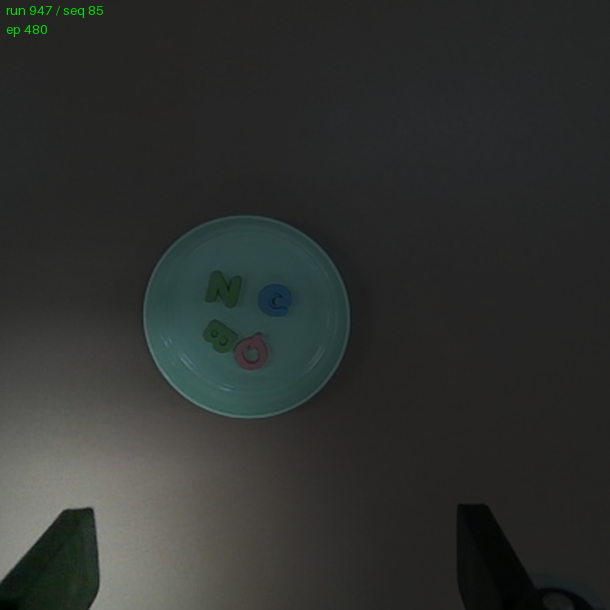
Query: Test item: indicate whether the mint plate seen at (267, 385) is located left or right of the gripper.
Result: left
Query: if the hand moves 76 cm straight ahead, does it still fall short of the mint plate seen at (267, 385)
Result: No.
